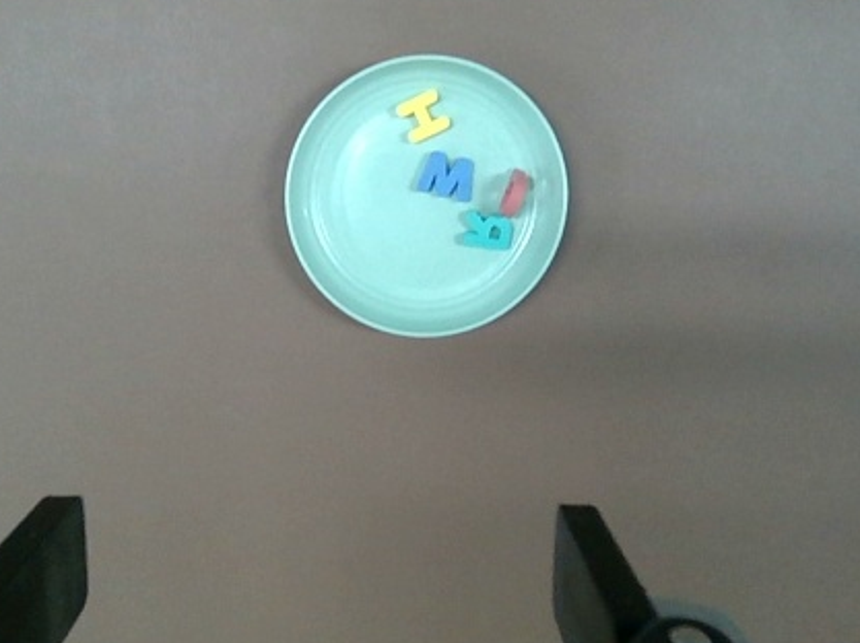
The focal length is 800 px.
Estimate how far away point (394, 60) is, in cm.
55.3
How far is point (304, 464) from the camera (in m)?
0.616
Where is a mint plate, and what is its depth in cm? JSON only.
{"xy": [366, 256], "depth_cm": 59.3}
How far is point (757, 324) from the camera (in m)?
0.604
